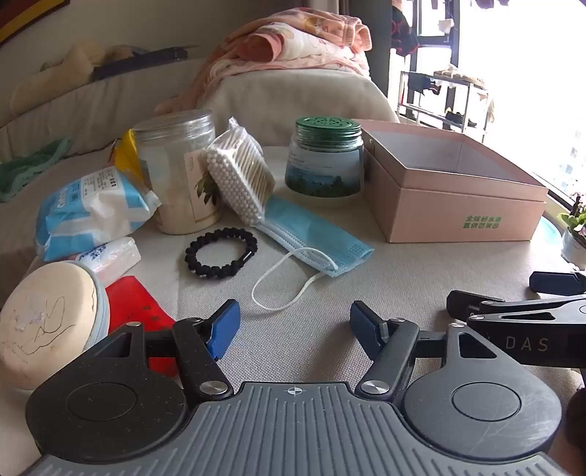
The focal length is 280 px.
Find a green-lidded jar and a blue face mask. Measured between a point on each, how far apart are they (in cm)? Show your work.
Green-lidded jar: pixel (324, 161), depth ≈ 24.1 cm
Blue face mask: pixel (315, 234), depth ≈ 22.8 cm
Gap across the image ≈ 6.8 cm
Depth gap = 24.1 − 22.8 = 1.3 cm
Distance = √(gap across the image² + depth gap²) = √(6.8² + 1.3²) = 6.9 cm
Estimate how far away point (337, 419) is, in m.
0.050
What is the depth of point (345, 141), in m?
0.236
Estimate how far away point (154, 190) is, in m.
0.212
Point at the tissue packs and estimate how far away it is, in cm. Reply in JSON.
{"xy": [92, 209], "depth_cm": 16.4}
